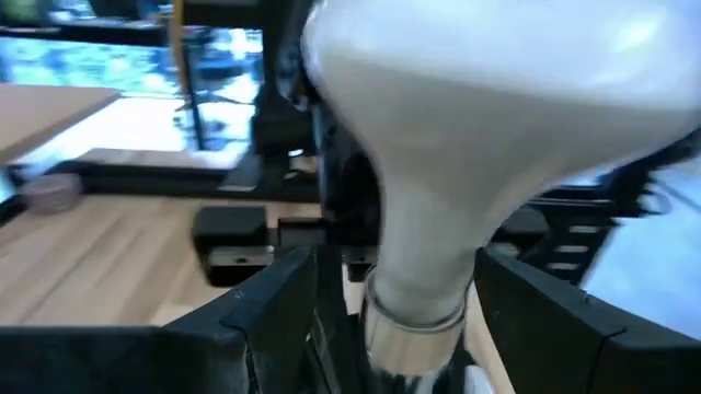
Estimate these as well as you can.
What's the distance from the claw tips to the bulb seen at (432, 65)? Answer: around 59 mm
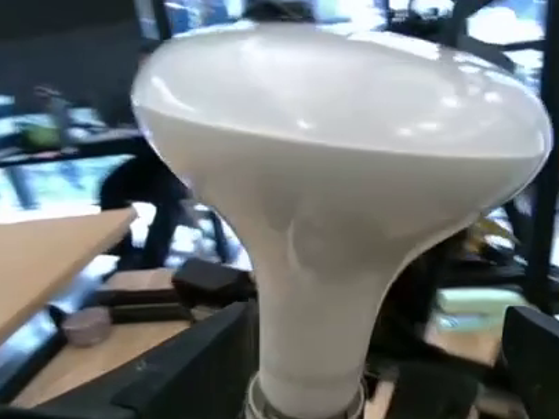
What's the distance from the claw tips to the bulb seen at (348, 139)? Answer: around 46 mm
